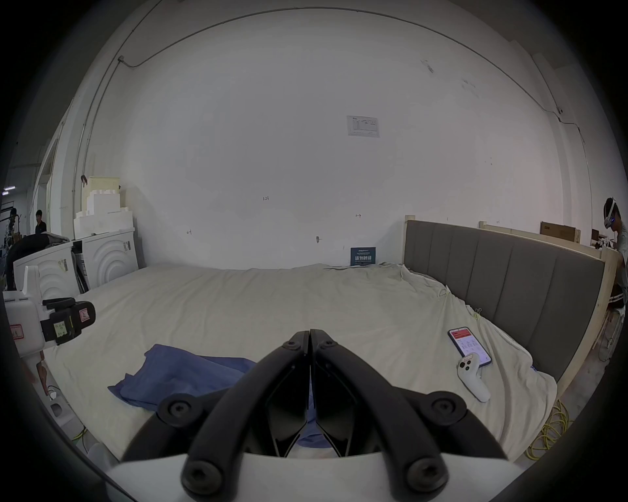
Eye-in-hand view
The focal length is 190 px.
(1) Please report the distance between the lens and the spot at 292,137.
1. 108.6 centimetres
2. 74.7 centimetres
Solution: 1
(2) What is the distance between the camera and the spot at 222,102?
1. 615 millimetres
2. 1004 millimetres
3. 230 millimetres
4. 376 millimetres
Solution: 2
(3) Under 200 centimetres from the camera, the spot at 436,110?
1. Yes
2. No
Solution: 1
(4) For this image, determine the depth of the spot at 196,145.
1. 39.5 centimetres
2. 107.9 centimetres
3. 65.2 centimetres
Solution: 2
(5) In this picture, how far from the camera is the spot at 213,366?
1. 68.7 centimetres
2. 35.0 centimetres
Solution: 2
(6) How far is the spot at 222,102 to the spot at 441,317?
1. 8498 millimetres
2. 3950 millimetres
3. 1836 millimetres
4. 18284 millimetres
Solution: 3
